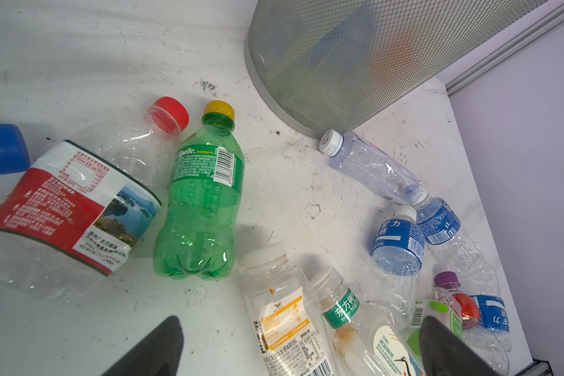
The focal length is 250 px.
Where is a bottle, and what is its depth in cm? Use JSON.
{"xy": [196, 243], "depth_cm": 18.4}
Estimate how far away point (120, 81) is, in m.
0.247
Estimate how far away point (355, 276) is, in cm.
33.2
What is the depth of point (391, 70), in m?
0.253
